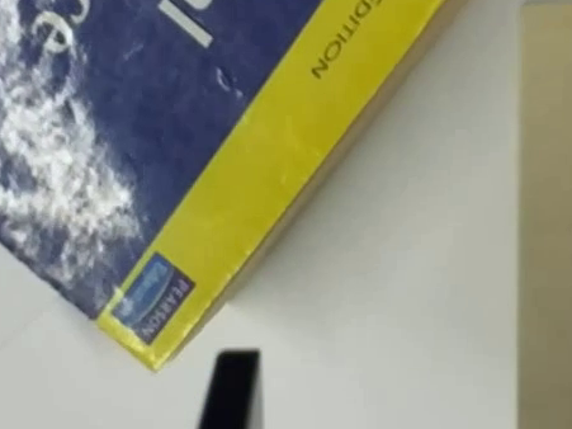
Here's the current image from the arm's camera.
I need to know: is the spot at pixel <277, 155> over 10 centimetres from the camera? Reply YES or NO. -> YES
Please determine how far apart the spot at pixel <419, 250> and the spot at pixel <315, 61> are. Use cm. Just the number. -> 7.4
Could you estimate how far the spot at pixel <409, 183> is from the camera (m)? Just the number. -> 0.281
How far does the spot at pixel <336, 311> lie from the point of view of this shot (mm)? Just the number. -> 301
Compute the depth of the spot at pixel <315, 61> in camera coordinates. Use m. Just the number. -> 0.241
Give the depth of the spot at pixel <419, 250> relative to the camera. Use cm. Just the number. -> 28.4
